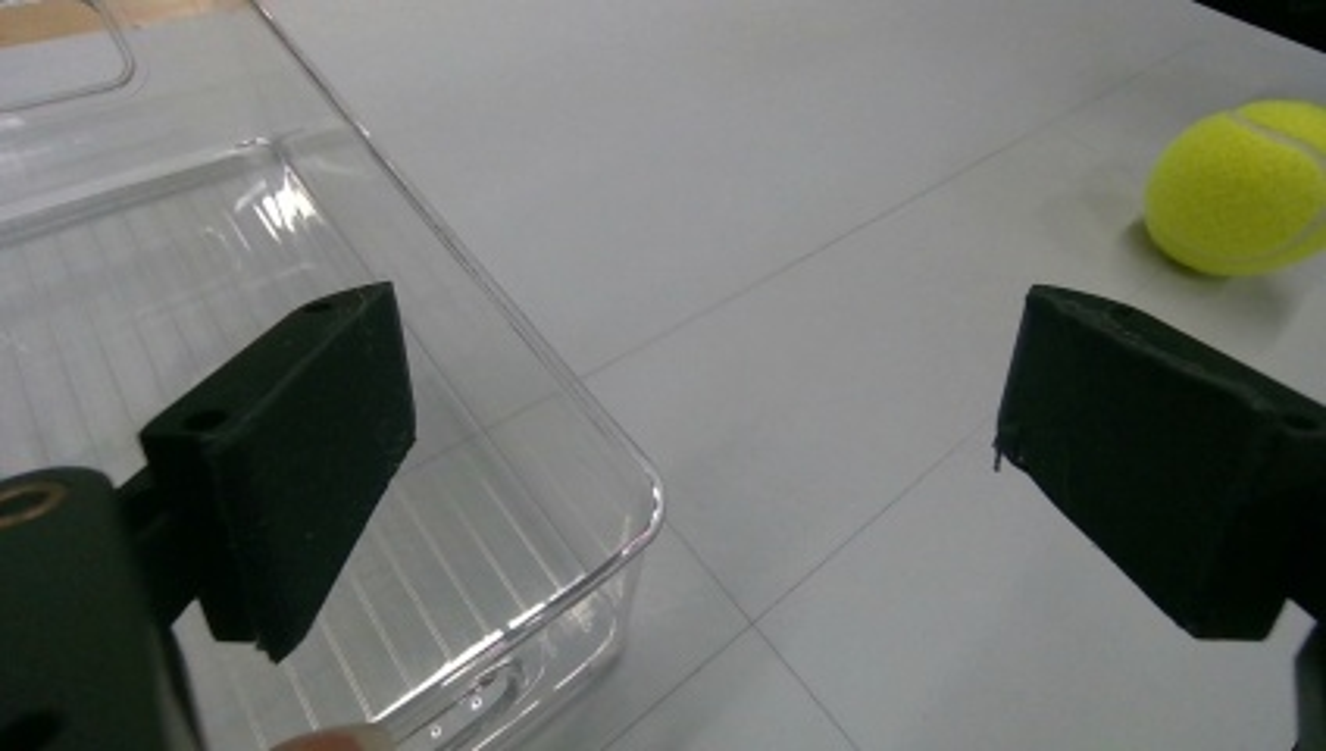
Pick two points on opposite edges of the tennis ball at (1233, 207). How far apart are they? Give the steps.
Physical span: about 6.4 cm
Edges: (1233, 111), (1233, 276)
Apparent span = 276 - 111 = 165 px
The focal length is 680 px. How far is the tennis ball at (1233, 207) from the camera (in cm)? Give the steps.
Distance = focal length * physical span / apparent span = 680 * 6.4 / 165 = 26.4 cm
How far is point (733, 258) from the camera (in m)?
0.265
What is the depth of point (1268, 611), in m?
0.066
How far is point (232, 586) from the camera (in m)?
0.066
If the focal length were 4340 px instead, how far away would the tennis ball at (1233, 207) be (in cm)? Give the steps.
Distance = focal length * physical span / apparent span = 4340 * 6.4 / 165 = 168.3 cm
